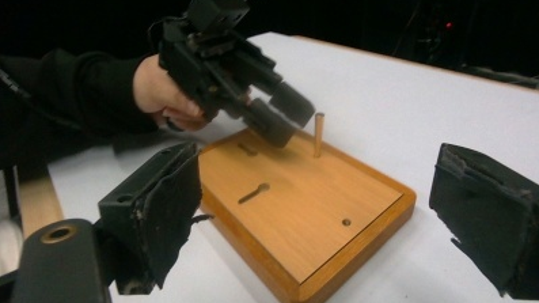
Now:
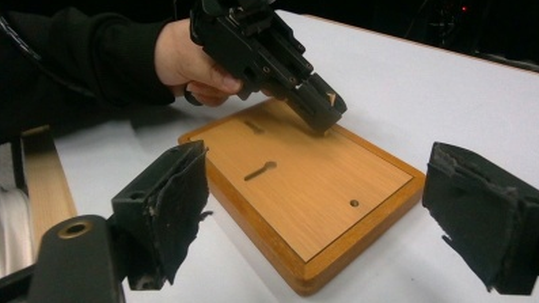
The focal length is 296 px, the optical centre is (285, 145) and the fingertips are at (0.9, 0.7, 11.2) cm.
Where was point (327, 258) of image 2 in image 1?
[322, 279]
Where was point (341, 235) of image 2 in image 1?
[334, 255]
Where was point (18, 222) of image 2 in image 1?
[8, 253]
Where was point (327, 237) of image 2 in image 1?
[320, 257]
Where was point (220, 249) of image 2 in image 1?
[216, 272]
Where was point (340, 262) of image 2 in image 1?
[334, 282]
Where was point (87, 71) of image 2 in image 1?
[73, 105]
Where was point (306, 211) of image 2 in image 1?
[299, 232]
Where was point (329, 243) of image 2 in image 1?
[322, 264]
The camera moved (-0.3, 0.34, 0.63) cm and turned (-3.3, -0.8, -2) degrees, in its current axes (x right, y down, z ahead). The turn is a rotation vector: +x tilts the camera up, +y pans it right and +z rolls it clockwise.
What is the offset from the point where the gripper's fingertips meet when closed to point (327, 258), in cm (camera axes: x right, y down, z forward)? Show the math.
In image 1: (322, 279)
Lens distortion: small
Corrected for the turn = (322, 279) rotated by (3.3, 0.8, 2) degrees = (321, 260)
Shift in x = 321 − 327 = -6 px, too small to triangulate
Estimated depth ≈ 16.1 cm
Right of the camera = (x − centre x) × depth ÷ focal length = (327 − 285) × 16.1 ÷ 296 = 2.3 cm
Down from the camera = (y − centre y) × depth ÷ focal length = (258 − 145) × 16.1 ÷ 296 = 6.1 cm
From the fingertips = (right, down, depth) − fingertips = (2.3, 6.1, 16.1) − (0.9, 0.7, 11.2) = (1.4, 5.4, 4.9) cm
Is that point where the fingertips would close? no
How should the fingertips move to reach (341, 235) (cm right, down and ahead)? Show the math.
In image 1: (334, 255)
Lens distortion: small
Corrected for the turn = (334, 255) rotated by (3.3, 0.8, 2) degrees = (334, 238)
Shift in x = 334 − 341 = -7 px, too small to triangulate
Estimated depth ≈ 17.4 cm
Right of the camera = (x − centre x) × depth ÷ focal length = (341 − 285) × 17.4 ÷ 296 = 3.3 cm
Down from the camera = (y − centre y) × depth ÷ focal length = (235 − 145) × 17.4 ÷ 296 = 5.3 cm
From the fingertips = (right, down, depth) − fingertips = (3.3, 5.3, 17.4) − (0.9, 0.7, 11.2) = (2.4, 4.6, 6.2) cm
Is that point where the fingertips would close? no
